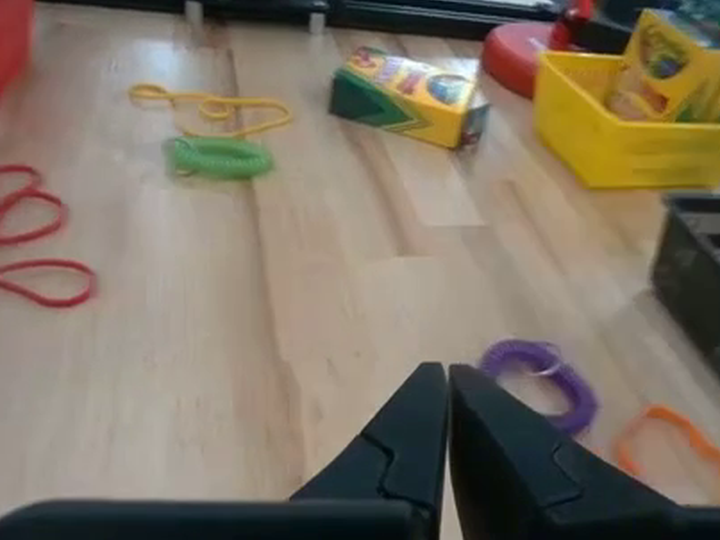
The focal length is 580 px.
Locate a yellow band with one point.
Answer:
[204, 102]

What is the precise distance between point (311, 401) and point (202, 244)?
0.11 meters

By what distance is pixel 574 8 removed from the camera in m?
0.53

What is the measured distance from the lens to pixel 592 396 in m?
0.25

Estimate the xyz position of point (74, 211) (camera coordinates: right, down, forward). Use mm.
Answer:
(-144, -29, 303)

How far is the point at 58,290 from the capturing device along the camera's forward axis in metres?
0.26

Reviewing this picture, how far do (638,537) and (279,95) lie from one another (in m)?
0.43

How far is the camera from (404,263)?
1.018 feet

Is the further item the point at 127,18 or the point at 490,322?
the point at 127,18

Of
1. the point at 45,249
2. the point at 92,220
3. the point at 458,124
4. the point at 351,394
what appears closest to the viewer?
the point at 351,394

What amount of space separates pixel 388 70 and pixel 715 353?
28.9 centimetres

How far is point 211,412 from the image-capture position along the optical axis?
0.741 ft

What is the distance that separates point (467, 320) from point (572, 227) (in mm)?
124

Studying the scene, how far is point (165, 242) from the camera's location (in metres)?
0.30

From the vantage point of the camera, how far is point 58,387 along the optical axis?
0.740ft

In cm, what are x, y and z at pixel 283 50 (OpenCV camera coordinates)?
(-6.4, -18.6, 50.2)

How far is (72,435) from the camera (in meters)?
0.21

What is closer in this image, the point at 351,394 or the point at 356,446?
the point at 356,446
